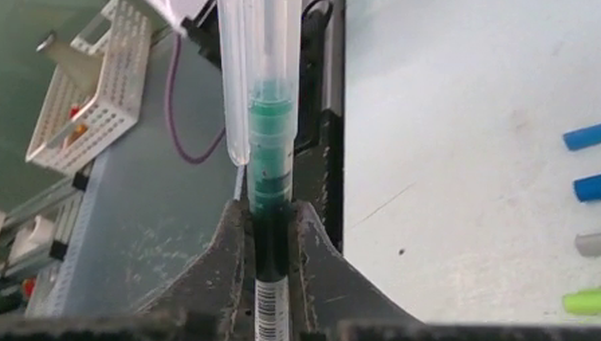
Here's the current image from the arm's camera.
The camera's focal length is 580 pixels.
The z-distance from the camera to the spot at (35, 97) is 160.4 cm.
Looking through the camera, the spot at (436, 253) is about 43.8 cm away.
In this image, the depth of the spot at (440, 0) is roughly 56.2 cm.
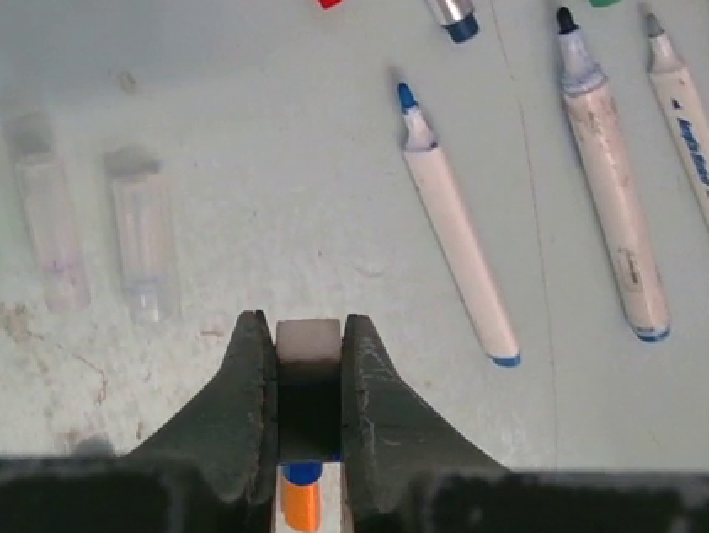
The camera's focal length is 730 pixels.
The z-distance from the camera to the spot at (686, 382) is 32.8 cm.
Looking through the camera, the spot at (19, 22) is about 16.6 cm away.
In this image, the depth of the spot at (41, 299) is roughly 19.1 cm.
